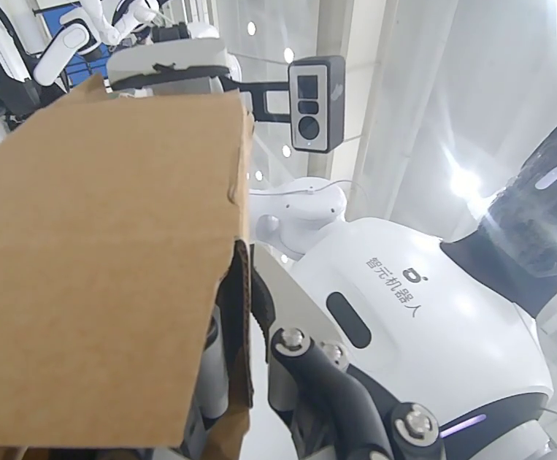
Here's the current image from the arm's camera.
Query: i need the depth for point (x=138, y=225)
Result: About 0.10 meters
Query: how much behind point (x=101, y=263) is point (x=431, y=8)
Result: About 4.20 meters
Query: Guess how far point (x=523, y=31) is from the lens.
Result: About 3.53 meters
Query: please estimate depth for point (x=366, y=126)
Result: About 5.63 meters
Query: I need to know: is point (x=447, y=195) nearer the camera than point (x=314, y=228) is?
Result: No
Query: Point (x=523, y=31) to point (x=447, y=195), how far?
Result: About 1.95 meters
